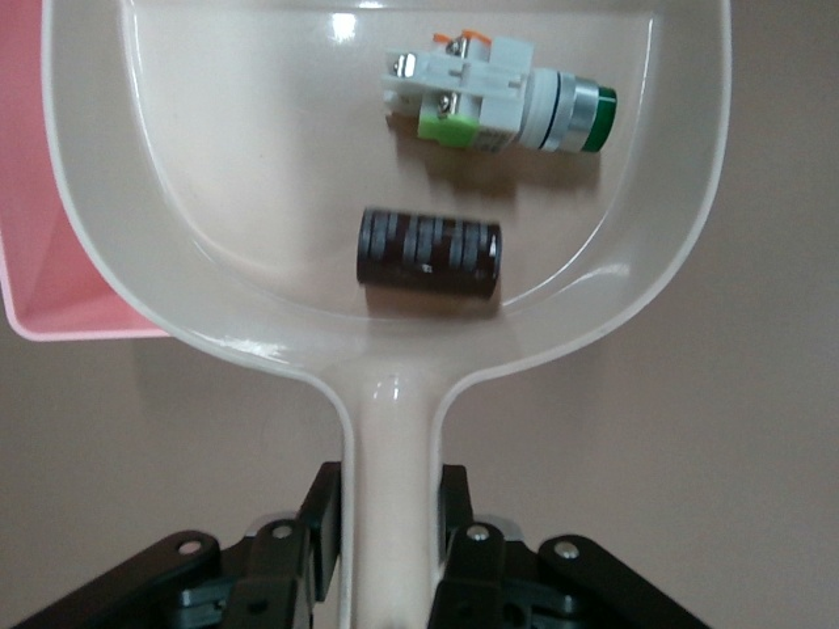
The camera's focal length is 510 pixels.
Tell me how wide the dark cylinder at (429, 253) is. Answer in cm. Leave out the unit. 2.6
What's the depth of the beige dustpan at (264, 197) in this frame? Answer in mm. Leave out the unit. 176
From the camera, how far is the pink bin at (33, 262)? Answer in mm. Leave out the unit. 282
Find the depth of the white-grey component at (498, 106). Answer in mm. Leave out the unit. 163
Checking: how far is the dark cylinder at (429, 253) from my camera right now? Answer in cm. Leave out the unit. 16.6
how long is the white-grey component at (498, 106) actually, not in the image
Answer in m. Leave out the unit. 0.077
